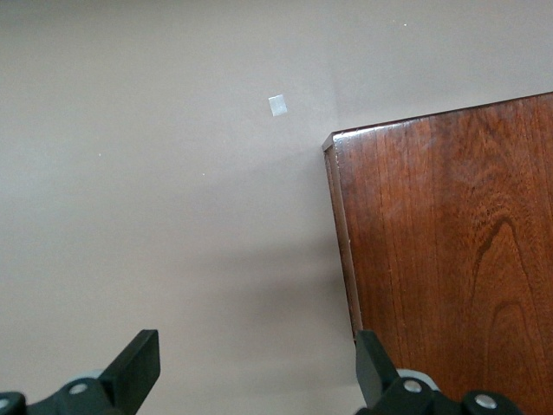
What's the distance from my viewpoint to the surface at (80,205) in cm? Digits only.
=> 58.3
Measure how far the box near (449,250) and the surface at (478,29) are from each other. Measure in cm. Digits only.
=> 37.5
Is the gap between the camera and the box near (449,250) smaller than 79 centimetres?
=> Yes.
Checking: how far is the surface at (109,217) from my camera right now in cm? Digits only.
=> 58.1
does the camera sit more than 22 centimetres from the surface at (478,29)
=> Yes.
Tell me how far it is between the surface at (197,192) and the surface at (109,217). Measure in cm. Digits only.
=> 16.2
